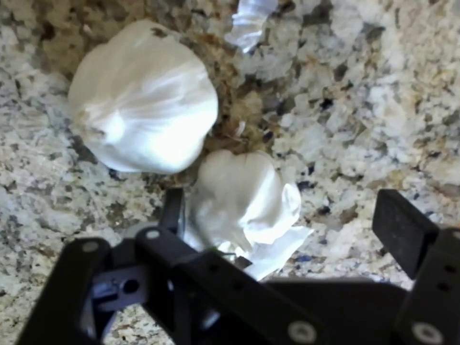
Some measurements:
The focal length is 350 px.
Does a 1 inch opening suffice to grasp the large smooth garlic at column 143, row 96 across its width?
no
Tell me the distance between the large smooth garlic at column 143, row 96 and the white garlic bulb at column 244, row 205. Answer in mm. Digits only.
58
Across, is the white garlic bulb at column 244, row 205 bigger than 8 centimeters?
no
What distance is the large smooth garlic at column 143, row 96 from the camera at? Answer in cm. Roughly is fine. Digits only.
13
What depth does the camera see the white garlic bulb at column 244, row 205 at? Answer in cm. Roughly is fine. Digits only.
14
